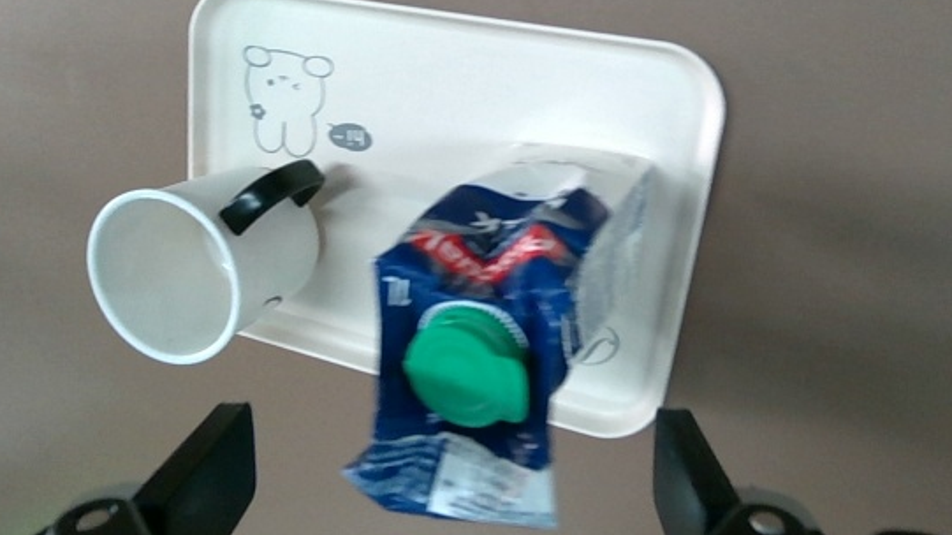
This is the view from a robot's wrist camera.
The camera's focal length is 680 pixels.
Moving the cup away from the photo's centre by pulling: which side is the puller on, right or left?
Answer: left
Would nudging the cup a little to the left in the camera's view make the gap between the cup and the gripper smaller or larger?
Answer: larger
